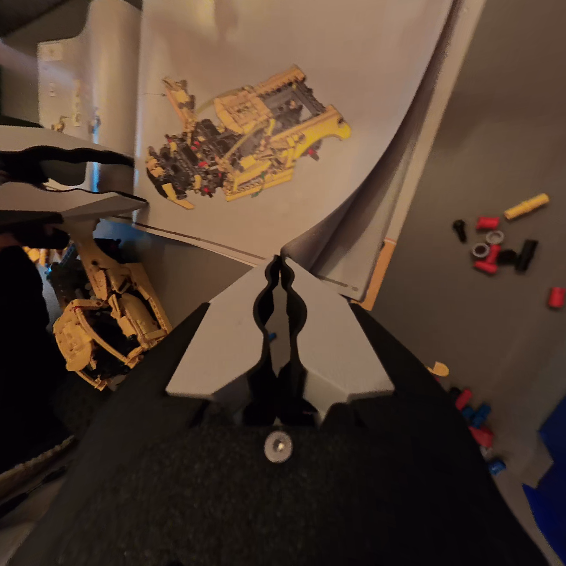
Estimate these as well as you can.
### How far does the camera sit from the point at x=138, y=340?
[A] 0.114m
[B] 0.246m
B

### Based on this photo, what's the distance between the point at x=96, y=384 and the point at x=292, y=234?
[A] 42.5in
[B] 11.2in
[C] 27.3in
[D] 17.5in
B

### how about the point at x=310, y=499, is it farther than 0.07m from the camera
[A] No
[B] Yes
A

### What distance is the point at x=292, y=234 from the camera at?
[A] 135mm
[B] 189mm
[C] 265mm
B

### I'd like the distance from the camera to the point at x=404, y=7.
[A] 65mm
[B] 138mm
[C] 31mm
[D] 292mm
B

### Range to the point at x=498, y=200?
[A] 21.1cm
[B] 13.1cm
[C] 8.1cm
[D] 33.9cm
B

